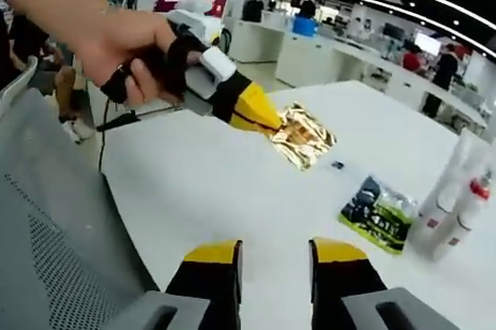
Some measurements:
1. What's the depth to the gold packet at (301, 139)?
0.222 meters
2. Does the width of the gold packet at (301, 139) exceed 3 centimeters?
yes
